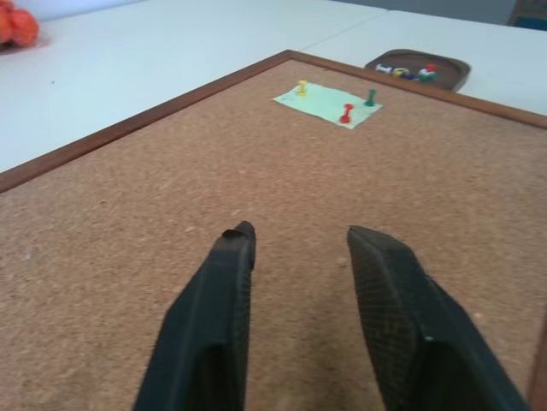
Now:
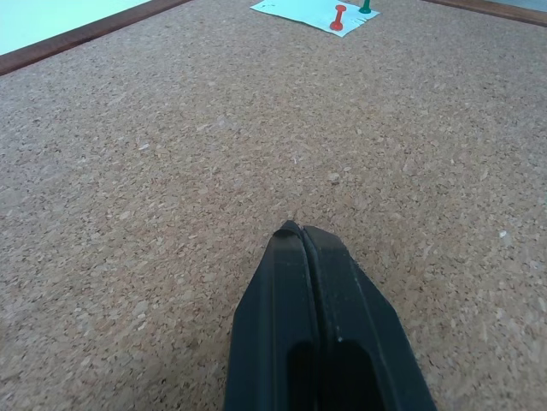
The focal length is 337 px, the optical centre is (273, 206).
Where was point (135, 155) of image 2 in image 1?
[183, 236]
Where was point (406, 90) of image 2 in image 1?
[402, 181]
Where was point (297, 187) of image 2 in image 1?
[312, 268]
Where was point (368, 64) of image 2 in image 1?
[372, 156]
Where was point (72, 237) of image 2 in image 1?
[136, 306]
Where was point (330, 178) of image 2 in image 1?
[339, 261]
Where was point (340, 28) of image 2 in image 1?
[348, 121]
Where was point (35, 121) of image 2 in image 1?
[101, 202]
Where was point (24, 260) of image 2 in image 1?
[101, 324]
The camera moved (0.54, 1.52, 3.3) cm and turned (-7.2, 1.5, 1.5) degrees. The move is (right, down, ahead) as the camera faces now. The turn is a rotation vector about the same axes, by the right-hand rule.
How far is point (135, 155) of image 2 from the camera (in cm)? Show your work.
In image 1: (183, 236)
Lens distortion: small
Corrected for the turn = (183, 236) rotated by (7.2, -1.5, -1.5) degrees = (174, 196)
Parallax in y = 196 − 155 = 41 px
Pixels from centre = 196 − 206 = -10 px
Depth = (focal length × move down − pixels from centre × move ahead) / parallax = (337 × 1.52 − (-10) × 3.3) / 41 = (512.24 − (-33)) / 41 = 545.24 / 41 = 13.3 cm
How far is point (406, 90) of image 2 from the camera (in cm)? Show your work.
In image 1: (402, 181)
Lens distortion: small
Corrected for the turn = (402, 181) rotated by (7.2, -1.5, -1.5) degrees = (393, 135)
Parallax in y = 135 − 90 = 45 px
Pixels from centre = 135 − 206 = -71 px
Depth = (focal length × move down − pixels from centre × move ahead) / parallax = (337 × 1.52 − (-71) × 3.3) / 45 = (512.24 − (-234.3)) / 45 = 746.54 / 45 = 16.6 cm
